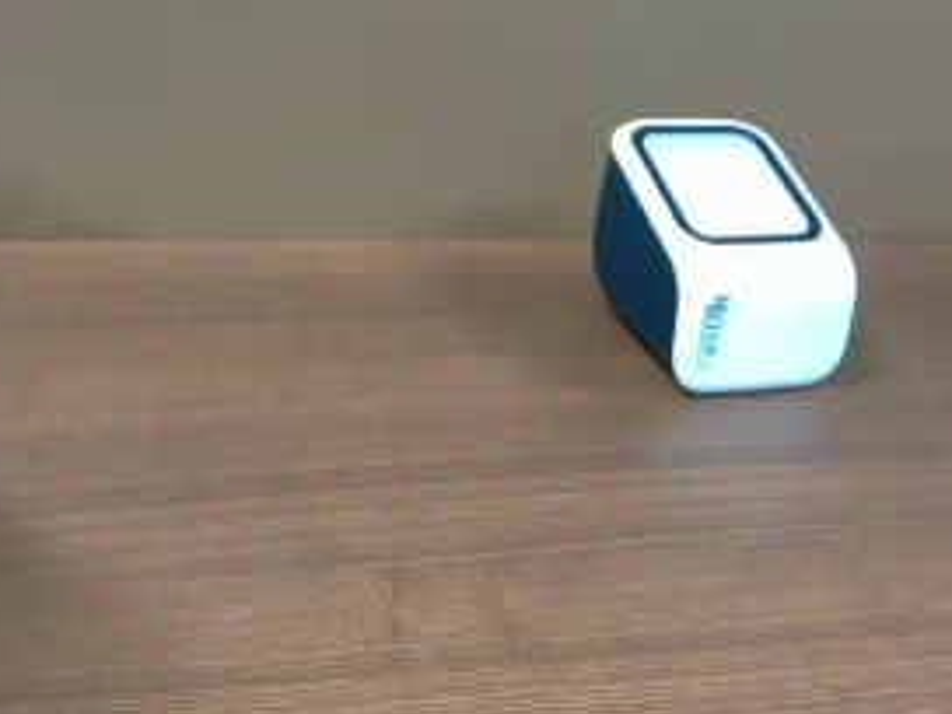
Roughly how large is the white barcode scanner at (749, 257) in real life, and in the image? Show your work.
True size ~ 11.3 cm
Edges: (596, 257), (848, 257)
Size in pixels = 848 - 596 = 252 px
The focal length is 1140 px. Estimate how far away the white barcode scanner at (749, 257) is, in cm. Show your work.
Distance from the camera = focal length * true size / size in pixels = 1140 * 11.3 / 252 = 51.1 cm
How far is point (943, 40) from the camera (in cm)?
62.1
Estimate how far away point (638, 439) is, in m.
0.465
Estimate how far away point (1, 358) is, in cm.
48.1
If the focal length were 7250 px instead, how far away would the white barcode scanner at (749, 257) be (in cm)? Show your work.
Distance from the camera = focal length * true size / size in pixels = 7250 * 11.3 / 252 = 325.1 cm
